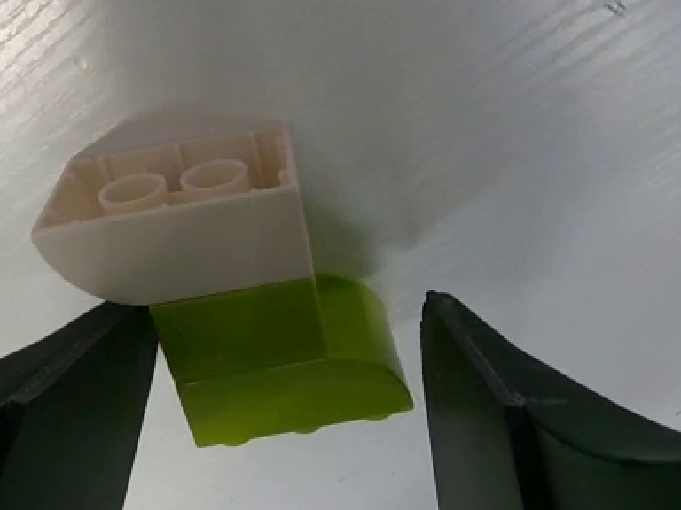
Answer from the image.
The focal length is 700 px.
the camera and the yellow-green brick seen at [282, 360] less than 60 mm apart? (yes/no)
no
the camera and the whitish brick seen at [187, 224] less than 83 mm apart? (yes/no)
no
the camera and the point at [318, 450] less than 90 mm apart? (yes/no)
no
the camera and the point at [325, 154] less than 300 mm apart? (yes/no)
yes
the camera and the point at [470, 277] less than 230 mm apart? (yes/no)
yes
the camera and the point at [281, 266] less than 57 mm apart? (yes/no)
no
